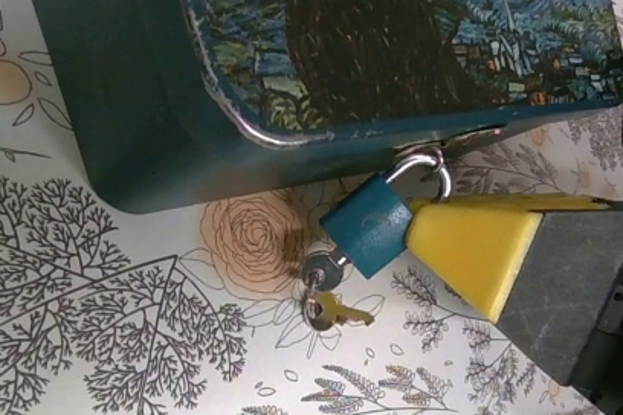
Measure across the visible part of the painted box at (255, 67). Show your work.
True size ≈ 17.3 cm
Edge pixels: (55, 67), (619, 67)
Apparent size = 619 - 55 = 564 px
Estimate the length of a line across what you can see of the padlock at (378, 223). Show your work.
True size ≈ 2.5 cm
Edge pixels: (352, 192), (402, 252)
Apparent size = √((402 - 352)² + (252 - 192)²) = 78 px
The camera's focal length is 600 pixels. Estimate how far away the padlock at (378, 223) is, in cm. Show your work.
Depth = focal length × true size / apparent size = 600 × 2.5 / 78 = 19.2 cm
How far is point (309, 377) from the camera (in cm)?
19.6
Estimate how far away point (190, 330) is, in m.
0.171
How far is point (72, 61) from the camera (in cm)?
14.2
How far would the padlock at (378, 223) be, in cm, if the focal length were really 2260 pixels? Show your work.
Depth = focal length × true size / apparent size = 2260 × 2.5 / 78 = 72.4 cm
